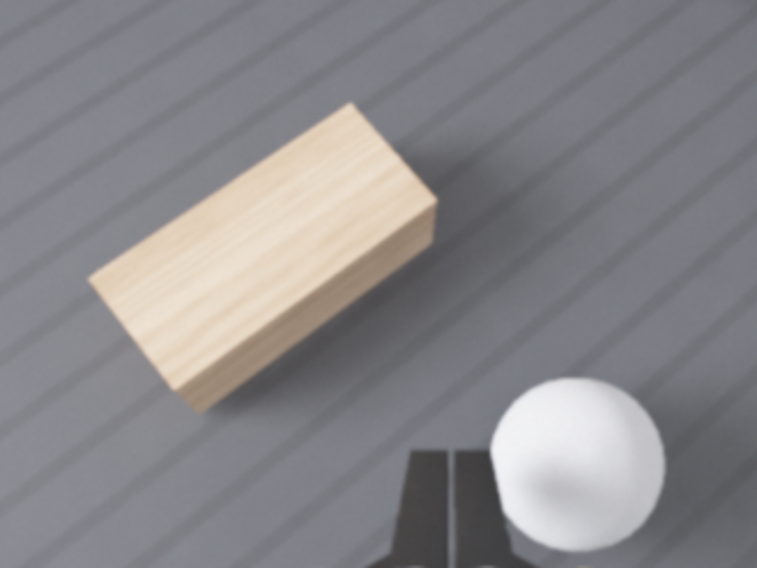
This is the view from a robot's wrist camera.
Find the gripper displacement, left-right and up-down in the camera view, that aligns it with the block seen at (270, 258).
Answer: Left by 1.7 inches and up by 1.2 inches
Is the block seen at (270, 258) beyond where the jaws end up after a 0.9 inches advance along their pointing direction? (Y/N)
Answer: Y
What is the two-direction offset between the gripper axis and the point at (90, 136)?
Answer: Left by 4.1 inches and up by 2.0 inches
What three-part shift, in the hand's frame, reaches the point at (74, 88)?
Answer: Left by 4.3 inches, up by 2.5 inches and forward by 4.2 inches
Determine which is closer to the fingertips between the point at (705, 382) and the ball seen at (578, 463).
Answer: The ball seen at (578, 463)
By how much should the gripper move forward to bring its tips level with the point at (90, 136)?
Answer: 3.8 inches
